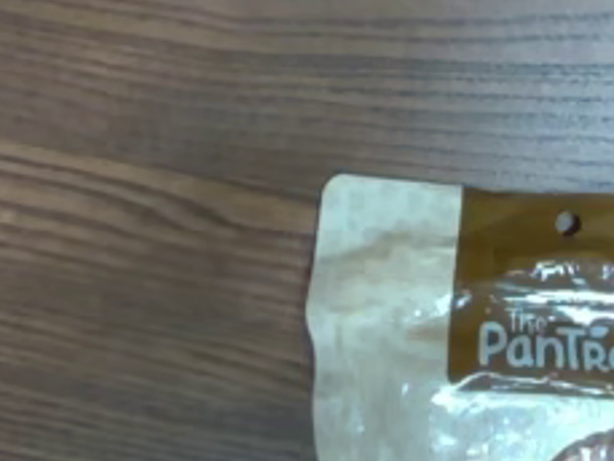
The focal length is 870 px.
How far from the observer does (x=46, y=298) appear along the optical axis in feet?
0.970

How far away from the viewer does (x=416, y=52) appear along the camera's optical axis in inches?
10.65

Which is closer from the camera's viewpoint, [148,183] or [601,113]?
[601,113]

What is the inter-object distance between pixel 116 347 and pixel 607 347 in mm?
155

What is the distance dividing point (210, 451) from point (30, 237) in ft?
0.293

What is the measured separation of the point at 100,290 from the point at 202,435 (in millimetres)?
57

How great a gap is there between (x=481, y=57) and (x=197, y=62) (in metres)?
0.089

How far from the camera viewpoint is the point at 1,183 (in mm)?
294

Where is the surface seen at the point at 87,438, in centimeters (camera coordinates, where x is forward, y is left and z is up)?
(29.8, 6.9, -6.7)

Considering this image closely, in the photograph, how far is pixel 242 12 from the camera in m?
0.277

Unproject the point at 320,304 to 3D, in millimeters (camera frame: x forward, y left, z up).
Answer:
(271, -5, -22)

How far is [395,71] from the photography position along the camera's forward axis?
0.272 metres

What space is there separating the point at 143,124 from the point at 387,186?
0.079 meters

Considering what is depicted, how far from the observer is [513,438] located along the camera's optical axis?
0.249m

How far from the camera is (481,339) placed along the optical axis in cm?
25.3

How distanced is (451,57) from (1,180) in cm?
14.8

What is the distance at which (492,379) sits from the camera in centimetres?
25.0

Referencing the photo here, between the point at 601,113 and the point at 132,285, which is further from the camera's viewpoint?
the point at 132,285

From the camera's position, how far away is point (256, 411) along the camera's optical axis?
28.9 cm

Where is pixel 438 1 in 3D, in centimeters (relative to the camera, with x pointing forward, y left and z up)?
(26.8, -4.1, 7.2)
